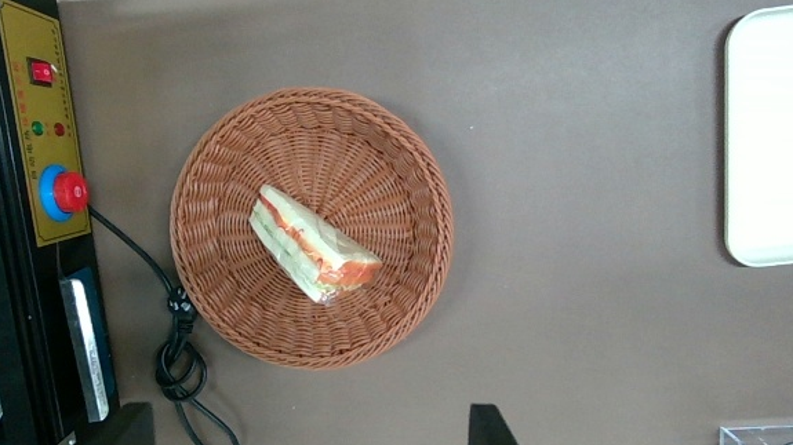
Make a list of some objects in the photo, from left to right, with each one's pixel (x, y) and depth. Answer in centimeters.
- wrapped sandwich: [326, 263], 48.4 cm
- brown wicker basket: [342, 154], 57.0 cm
- white tray: [759, 55], 54.1 cm

